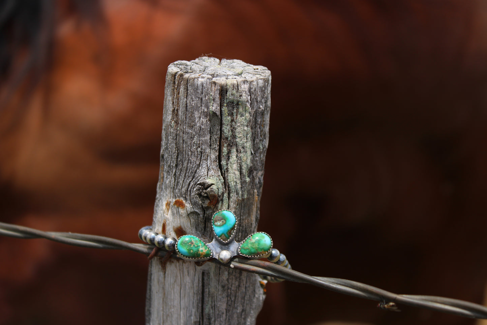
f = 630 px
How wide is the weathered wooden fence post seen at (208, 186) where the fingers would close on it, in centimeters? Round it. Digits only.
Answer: 5
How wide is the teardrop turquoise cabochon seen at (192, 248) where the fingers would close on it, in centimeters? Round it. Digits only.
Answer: 1
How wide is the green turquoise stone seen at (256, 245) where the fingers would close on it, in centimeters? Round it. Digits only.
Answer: 1
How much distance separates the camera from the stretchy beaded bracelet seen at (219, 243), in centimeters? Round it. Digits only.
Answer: 28
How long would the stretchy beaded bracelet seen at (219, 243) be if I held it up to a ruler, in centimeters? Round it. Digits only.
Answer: 6
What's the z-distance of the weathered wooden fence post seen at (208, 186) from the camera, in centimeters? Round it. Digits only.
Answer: 27
